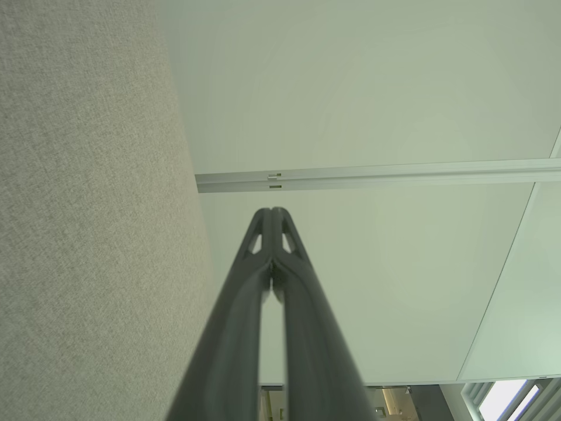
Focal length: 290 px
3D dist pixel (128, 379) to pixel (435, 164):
75cm
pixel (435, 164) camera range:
72cm
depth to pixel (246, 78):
66cm
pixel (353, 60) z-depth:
63cm
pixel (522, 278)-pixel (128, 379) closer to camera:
Pixel (128, 379)
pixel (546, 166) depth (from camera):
70cm
